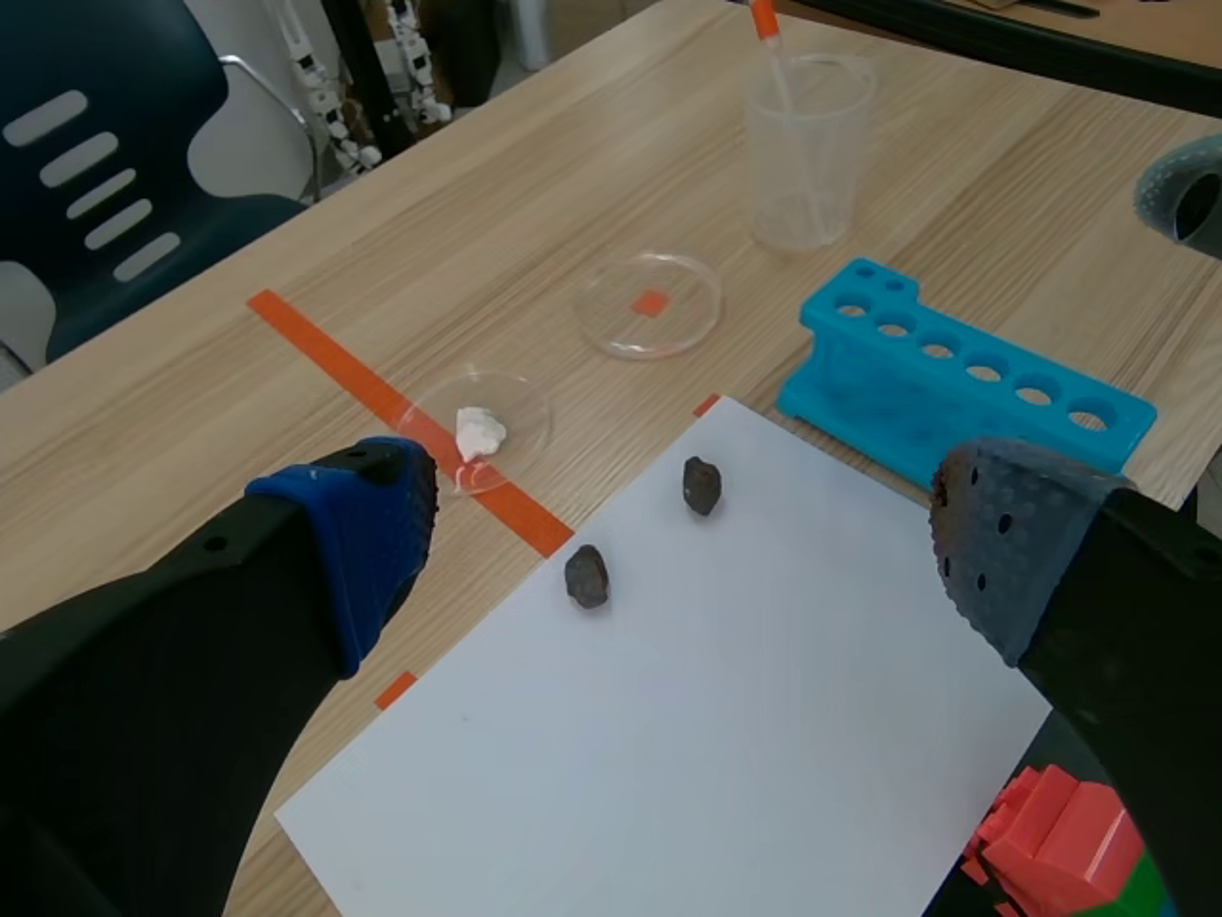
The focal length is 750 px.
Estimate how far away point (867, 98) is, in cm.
42.6
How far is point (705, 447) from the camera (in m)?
0.40
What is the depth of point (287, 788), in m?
0.32
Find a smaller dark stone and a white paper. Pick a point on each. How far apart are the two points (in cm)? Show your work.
Smaller dark stone: pixel (587, 581), depth ~ 34.1 cm
White paper: pixel (778, 730), depth ~ 30.7 cm
Difference in the image plane ~ 9.8 cm
Depth difference = 34.1 - 30.7 = 3.4 cm
Distance = sqrt(difference in the image plane**2 + depth difference**2) = sqrt(9.8**2 + 3.4**2) = 10.4 cm
